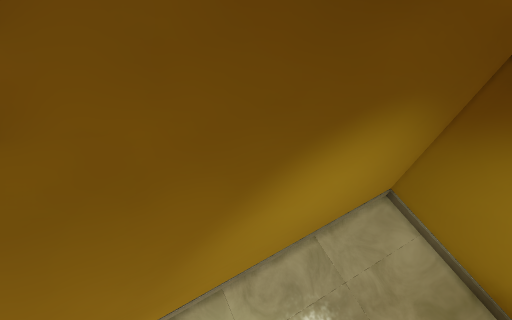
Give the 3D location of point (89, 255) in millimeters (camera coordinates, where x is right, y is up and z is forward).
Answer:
(-439, -252, 661)

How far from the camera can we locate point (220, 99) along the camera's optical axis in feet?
1.537

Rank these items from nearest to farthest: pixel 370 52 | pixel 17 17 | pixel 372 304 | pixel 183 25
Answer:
pixel 17 17 → pixel 183 25 → pixel 370 52 → pixel 372 304

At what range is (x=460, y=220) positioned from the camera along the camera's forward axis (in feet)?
5.204

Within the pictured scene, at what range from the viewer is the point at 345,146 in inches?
36.57

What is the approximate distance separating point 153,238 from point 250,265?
3.697 ft

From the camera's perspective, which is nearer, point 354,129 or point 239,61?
point 239,61

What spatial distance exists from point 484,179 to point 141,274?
1.730m

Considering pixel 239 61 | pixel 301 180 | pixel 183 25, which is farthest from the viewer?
pixel 301 180

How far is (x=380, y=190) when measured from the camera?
6.308 feet

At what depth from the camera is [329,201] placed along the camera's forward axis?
1.434 meters

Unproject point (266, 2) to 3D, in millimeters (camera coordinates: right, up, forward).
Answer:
(15, 232, 369)

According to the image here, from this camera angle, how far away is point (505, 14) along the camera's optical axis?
2.445 feet

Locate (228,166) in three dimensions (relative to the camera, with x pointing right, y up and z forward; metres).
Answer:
(-0.072, -0.017, 0.655)

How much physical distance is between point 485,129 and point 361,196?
0.767m

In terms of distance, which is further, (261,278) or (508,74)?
(261,278)

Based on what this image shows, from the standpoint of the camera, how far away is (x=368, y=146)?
104.8 cm

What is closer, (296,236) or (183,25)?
(183,25)

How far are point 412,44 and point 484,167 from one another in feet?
3.637

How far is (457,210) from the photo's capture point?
1575 mm

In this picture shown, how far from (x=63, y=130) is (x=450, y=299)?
231.6 cm

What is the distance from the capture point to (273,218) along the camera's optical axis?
1175 mm

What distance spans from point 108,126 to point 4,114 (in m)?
0.117
